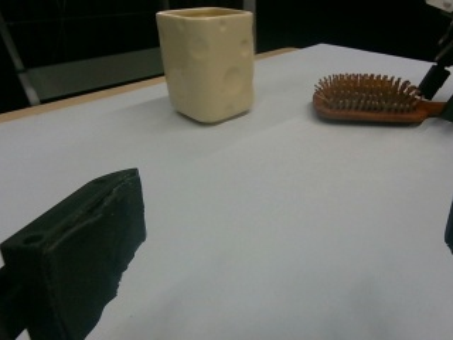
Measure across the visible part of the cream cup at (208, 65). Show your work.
Physical size ≈ 10.1 cm
Edges: (163, 65), (254, 65)
Apparent size = 254 − 163 = 91 px
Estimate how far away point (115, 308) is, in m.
0.162
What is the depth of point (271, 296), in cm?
16.8
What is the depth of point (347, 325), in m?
0.154
